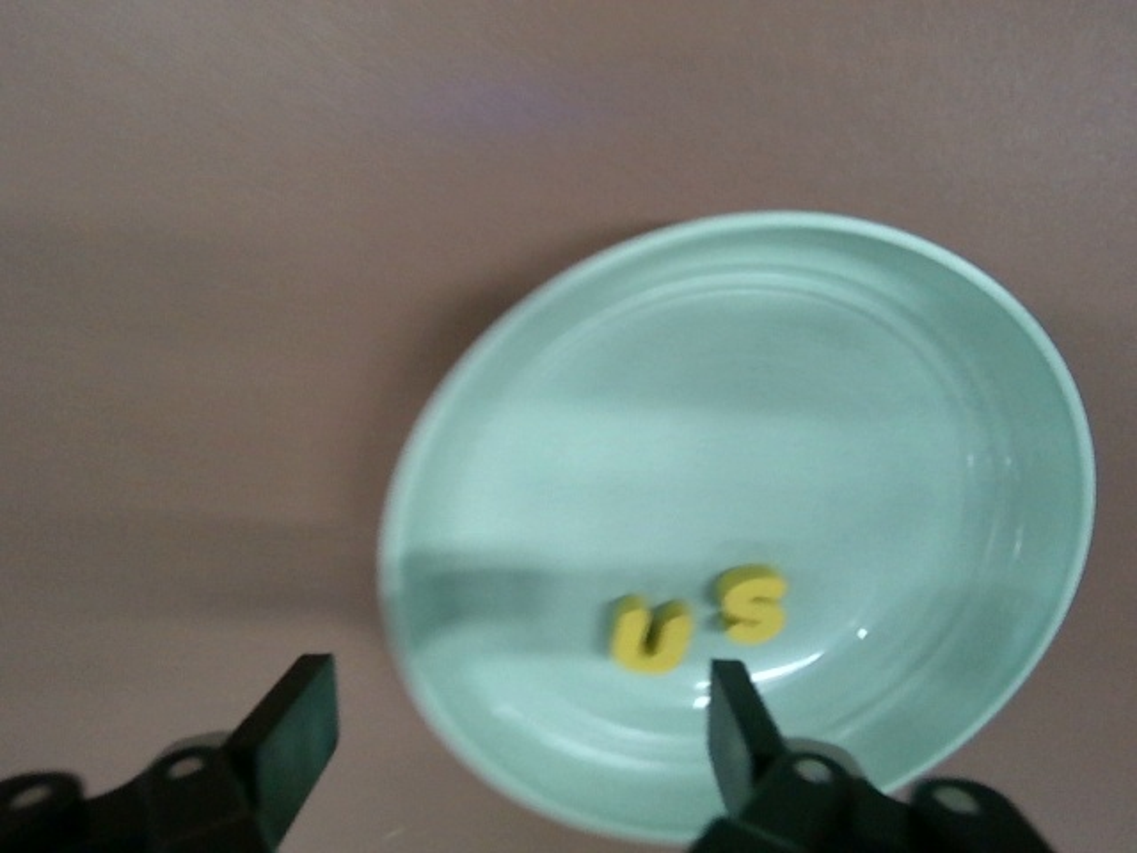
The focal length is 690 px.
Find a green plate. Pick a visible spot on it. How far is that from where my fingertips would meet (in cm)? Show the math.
Where the fingertips would meet: pixel (527, 679), depth: about 16.4 cm
Green plate: pixel (800, 391), depth: about 19.6 cm
Forward = object depth - fingertip depth = 19.6 - 16.4 = 3.2 cm
Right of the fingertips: about 7.6 cm
Down from the fingertips: about -7.0 cm
Straight-line distance = sqrt(forward^2 + right^2 + down^2) = sqrt(3.2^2 + 7.6^2 + (-7.0)^2) = 10.8 cm
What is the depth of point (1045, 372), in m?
0.178
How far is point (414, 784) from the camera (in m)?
0.245
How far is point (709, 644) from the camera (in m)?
0.224
